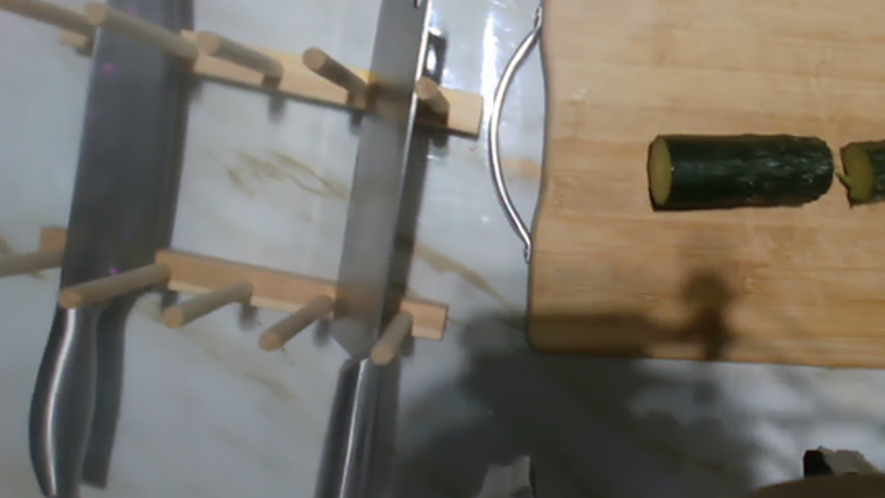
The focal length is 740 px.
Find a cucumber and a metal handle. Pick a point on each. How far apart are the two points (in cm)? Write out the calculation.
Cucumber: pixel (712, 171), depth ≈ 36.4 cm
Metal handle: pixel (526, 46), depth ≈ 39.4 cm
Gap in the image plane ≈ 11.5 cm
Depth gap = 39.4 - 36.4 = 3.0 cm
Straight-line distance = sqrt(gap in the image plane^2 + depth gap^2) = sqrt(11.5^2 + 3.0^2) = 11.9 cm
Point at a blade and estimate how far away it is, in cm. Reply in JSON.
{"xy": [399, 54], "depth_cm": 33.1}
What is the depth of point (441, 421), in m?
0.429
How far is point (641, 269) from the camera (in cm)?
40.5
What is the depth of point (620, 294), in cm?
40.6
